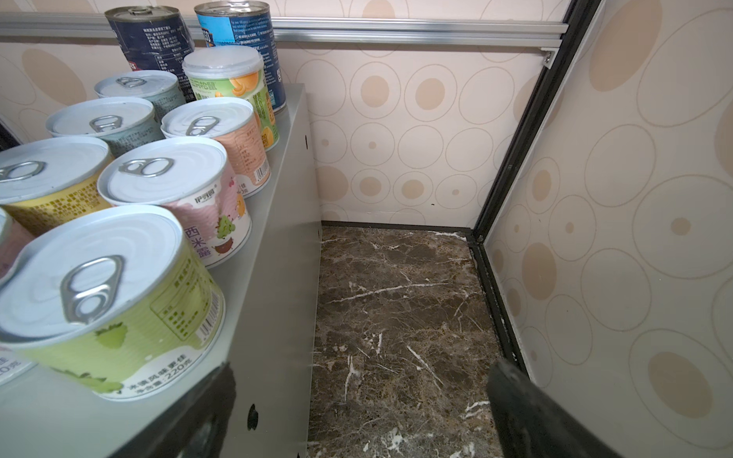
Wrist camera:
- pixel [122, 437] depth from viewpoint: 124 millimeters.
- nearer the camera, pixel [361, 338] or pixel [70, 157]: Pixel [70, 157].
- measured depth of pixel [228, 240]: 188 millimeters.
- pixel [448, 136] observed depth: 590 millimeters.
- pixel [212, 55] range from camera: 260 millimeters.
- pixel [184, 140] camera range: 193 millimeters.
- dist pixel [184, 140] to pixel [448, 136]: 526 millimeters.
